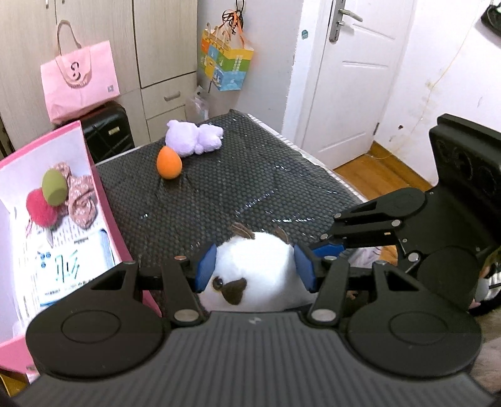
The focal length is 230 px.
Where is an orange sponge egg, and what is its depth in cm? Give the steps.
Pixel: (169, 163)
Opposite edges: (158, 173), (177, 154)
Span in pixels = √((177 − 158)² + (173 − 154)²) = 27 px
True span ≈ 4.0 cm
Distance = focal length × true span ÷ span in pixels = 230 × 4.0 ÷ 27 = 34.1 cm
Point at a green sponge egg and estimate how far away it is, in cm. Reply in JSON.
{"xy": [54, 187], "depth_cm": 22.4}
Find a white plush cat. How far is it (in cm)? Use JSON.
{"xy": [255, 266], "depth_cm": 14.7}
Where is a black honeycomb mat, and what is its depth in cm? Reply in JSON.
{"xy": [250, 185], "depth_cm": 36.1}
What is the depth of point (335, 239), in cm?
18.2
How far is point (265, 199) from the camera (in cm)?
34.4
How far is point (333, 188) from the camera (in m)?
0.373
